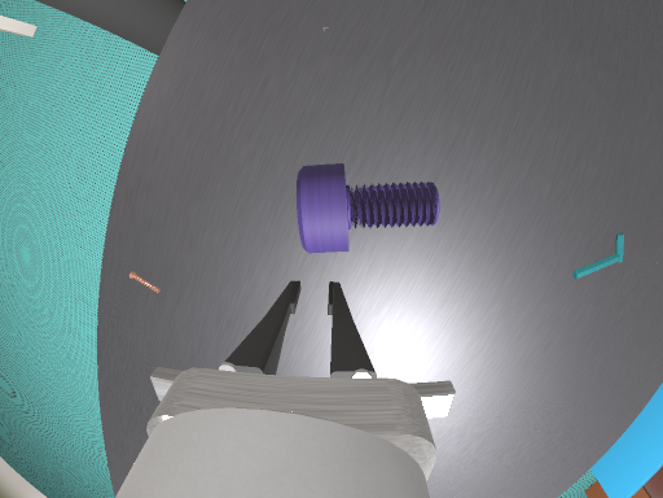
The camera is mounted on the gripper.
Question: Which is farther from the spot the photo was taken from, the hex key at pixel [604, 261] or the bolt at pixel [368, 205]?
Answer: The hex key

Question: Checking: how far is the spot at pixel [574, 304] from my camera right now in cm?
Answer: Around 16.6 centimetres

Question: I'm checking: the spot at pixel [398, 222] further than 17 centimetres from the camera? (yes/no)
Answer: No

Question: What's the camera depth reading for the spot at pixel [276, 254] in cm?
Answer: Around 16.0 centimetres

